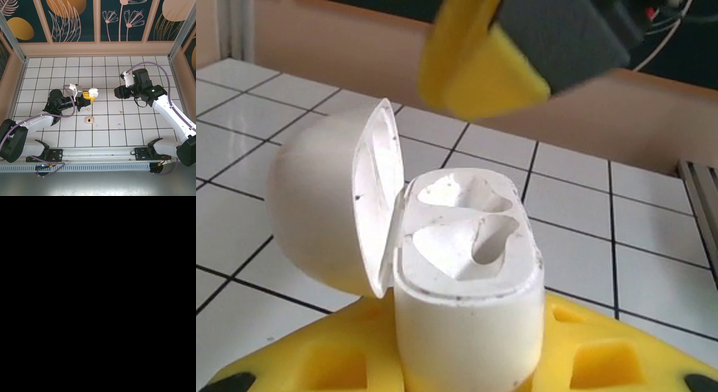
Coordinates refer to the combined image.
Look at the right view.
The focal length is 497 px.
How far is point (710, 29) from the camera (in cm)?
64.2
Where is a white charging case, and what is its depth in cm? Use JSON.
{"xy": [468, 313], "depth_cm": 5.8}
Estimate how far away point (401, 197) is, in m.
0.08
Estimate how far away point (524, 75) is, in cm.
17.5
